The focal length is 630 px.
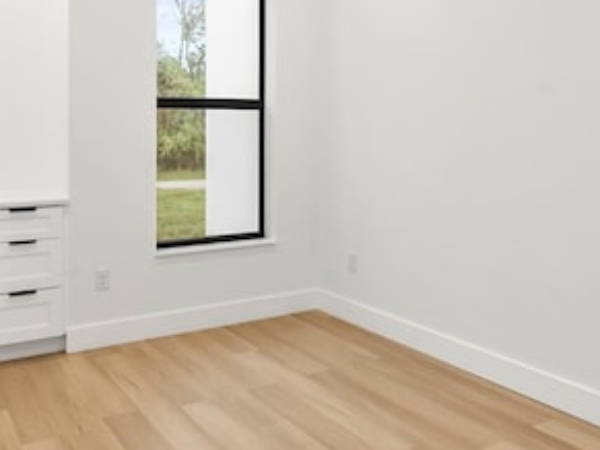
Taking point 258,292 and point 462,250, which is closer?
point 462,250

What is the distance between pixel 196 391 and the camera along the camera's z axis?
2903 millimetres

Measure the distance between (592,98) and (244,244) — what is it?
6.66ft

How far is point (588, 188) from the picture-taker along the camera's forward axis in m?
2.78

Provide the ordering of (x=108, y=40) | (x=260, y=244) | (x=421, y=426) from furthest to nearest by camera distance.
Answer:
(x=260, y=244)
(x=108, y=40)
(x=421, y=426)

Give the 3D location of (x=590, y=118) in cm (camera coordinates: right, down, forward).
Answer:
(117, -45, 274)

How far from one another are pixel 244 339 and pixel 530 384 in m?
1.43

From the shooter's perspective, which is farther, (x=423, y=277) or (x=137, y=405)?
(x=423, y=277)

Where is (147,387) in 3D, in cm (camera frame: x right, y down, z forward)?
(-71, 73, 291)

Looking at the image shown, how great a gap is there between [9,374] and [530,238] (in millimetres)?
2505

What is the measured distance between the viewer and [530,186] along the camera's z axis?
2.99 metres

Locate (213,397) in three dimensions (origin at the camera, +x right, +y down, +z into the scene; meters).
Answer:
(-0.40, 0.75, 2.85)

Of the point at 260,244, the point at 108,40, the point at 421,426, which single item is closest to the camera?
the point at 421,426

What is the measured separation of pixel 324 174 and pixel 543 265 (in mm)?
1529

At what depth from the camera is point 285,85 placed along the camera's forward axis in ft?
13.0

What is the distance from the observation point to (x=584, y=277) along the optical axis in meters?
2.84

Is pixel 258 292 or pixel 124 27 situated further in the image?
pixel 258 292

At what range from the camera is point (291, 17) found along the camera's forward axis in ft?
12.9

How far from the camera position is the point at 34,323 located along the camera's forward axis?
313 cm

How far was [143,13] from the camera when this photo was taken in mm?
3317

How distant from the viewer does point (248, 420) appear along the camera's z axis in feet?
8.75

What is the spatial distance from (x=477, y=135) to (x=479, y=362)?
1.09 metres

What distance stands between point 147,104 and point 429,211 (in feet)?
5.38
